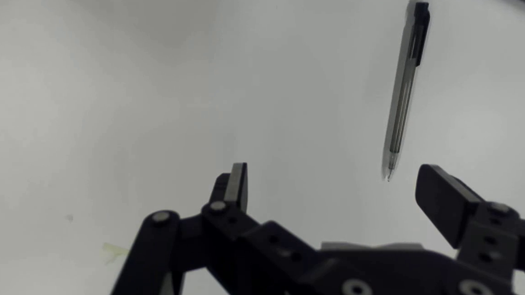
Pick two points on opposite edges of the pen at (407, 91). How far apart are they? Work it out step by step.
True span ≈ 14.2 cm
Edge pixels: (392, 175), (424, 2)
Span in pixels = √((424 − 392)² + (175 − 2)²) = 176 px
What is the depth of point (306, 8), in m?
0.227
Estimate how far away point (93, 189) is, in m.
0.274
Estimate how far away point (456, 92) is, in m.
0.255
